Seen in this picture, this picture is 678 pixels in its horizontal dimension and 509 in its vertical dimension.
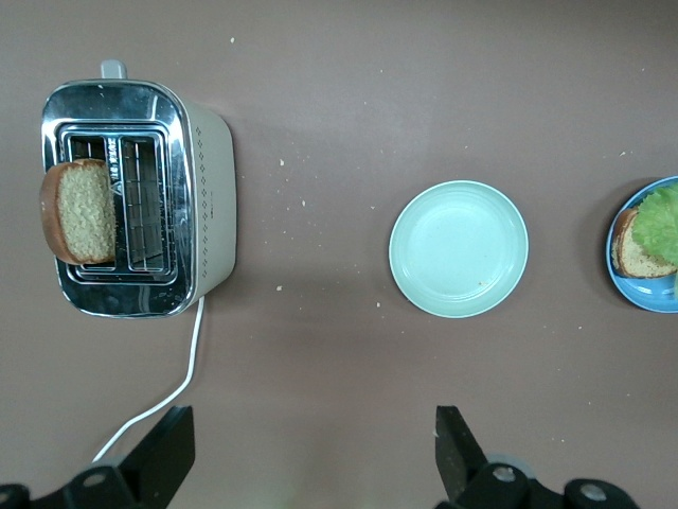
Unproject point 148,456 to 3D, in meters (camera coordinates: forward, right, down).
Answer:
(0.116, -0.055, 0.056)

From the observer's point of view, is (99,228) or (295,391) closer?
(99,228)

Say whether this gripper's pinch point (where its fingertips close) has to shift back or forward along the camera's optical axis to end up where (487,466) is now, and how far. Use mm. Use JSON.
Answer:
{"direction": "back", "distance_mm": 53}

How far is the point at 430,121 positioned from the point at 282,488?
2.056 ft

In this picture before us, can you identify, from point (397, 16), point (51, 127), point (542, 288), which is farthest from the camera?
point (542, 288)

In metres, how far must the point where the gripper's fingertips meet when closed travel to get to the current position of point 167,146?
0.344

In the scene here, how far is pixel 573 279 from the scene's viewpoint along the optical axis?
607 mm

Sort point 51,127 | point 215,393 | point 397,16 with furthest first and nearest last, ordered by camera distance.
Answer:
point 215,393 > point 397,16 > point 51,127

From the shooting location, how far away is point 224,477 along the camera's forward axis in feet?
2.231

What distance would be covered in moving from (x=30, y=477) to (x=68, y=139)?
61.5 cm

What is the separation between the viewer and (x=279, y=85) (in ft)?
1.863

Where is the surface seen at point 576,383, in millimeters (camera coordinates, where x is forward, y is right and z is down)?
(637, 367, 194)

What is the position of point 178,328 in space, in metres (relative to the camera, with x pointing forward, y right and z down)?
(0.634, -0.254, 0.107)

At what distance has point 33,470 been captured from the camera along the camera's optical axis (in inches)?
26.95

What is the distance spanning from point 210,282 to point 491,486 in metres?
0.446

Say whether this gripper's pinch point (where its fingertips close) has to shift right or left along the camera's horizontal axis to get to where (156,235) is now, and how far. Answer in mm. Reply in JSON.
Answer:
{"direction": "left", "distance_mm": 191}

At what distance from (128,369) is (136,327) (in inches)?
2.89

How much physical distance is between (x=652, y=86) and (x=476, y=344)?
432mm

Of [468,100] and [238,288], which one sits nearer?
[468,100]

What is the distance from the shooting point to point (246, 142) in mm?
582

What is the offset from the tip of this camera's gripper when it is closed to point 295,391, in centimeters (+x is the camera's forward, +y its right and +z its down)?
(48.5, -6.4, 14.8)

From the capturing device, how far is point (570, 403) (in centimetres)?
64.3

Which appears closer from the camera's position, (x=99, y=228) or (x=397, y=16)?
(x=99, y=228)

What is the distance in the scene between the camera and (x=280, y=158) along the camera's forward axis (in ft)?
1.921

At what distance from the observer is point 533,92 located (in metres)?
0.562

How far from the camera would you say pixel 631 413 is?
64.4cm

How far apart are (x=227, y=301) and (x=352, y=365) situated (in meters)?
0.216
